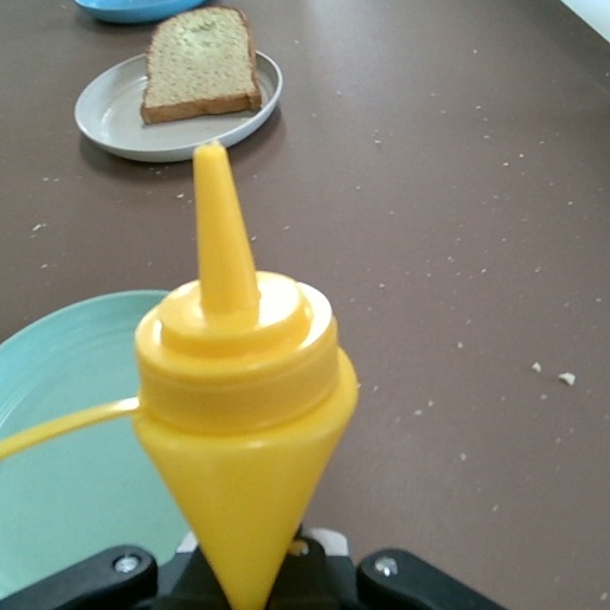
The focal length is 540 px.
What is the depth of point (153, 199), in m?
0.449
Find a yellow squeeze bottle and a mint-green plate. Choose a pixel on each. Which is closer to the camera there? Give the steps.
Yellow squeeze bottle: pixel (248, 395), depth ≈ 8.1 cm
Mint-green plate: pixel (84, 492), depth ≈ 28.5 cm
Depths: 8.1 < 28.5
Answer: yellow squeeze bottle
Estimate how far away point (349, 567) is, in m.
0.117
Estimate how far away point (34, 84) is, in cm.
59.9
